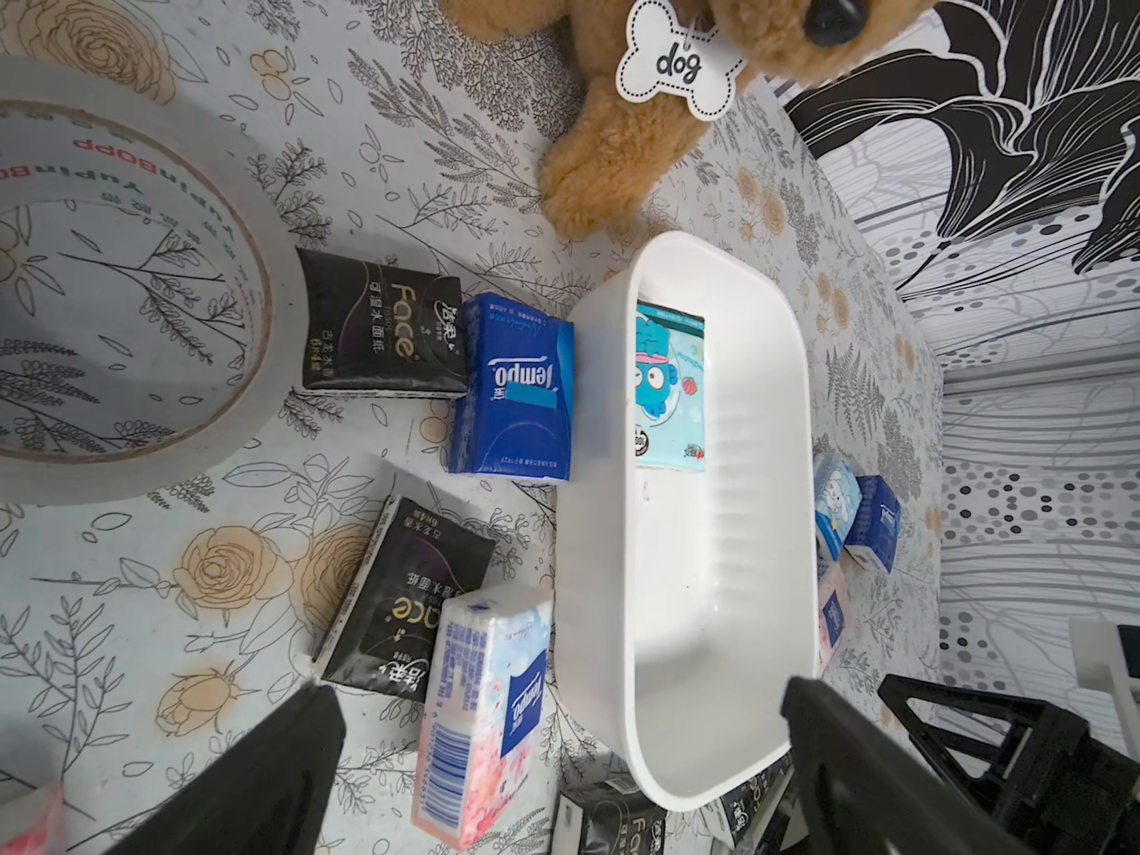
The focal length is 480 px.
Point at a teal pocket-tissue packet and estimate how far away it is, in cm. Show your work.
Location: (668, 393)
Edges: (669, 308), (670, 467)
Apparent span = √((670 − 669)² + (467 − 308)²) = 159 px
Real span ≈ 7.1 cm
Depth = focal length × real span ÷ apparent span = 480 × 7.1 ÷ 159 = 21.4 cm
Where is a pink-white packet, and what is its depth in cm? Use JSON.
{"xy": [490, 710], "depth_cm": 17.0}
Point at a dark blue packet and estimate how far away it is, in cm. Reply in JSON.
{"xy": [515, 385], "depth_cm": 20.9}
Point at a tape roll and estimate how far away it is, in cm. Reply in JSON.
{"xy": [45, 275], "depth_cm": 14.4}
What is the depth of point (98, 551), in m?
0.146
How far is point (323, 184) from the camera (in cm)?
19.5
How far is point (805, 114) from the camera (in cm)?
47.5
